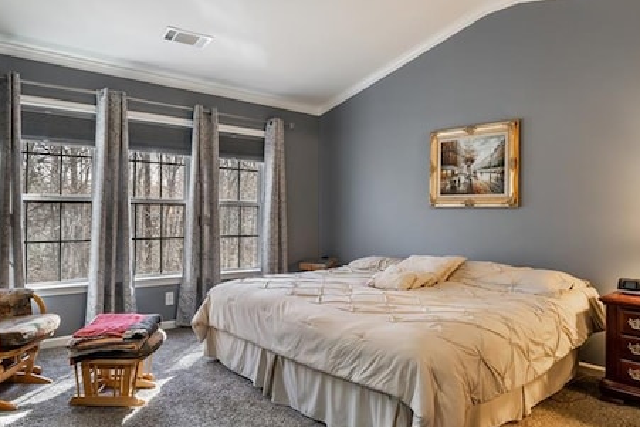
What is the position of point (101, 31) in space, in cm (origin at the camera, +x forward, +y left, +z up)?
(347, 184, 152)

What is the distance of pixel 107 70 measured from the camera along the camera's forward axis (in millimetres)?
4005

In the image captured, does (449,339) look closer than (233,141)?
Yes

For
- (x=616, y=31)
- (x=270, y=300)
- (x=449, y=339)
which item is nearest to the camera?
(x=449, y=339)

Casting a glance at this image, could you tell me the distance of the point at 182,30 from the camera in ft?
11.8

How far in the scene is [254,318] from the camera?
288 cm

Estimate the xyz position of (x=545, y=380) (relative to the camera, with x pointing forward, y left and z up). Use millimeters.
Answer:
(2985, -1463, -1095)

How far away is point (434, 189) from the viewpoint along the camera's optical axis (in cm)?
449

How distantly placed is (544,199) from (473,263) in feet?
2.62

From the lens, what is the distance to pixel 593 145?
3.61 metres

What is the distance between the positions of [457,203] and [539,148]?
848 millimetres

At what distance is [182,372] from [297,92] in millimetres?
3466

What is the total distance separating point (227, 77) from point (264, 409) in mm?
3366

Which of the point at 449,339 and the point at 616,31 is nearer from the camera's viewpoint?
the point at 449,339

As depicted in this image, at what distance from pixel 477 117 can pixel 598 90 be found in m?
0.95

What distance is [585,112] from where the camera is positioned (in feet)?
12.0

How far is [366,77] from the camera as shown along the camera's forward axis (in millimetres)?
5138

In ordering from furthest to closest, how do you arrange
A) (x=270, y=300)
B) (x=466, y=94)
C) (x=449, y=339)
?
(x=466, y=94)
(x=270, y=300)
(x=449, y=339)

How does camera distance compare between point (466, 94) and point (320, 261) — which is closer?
point (466, 94)

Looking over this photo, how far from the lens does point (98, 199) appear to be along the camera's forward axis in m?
3.81

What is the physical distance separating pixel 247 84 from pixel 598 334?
403cm

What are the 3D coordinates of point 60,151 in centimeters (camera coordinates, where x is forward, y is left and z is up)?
(387, 245, 59)

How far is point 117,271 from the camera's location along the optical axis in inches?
157
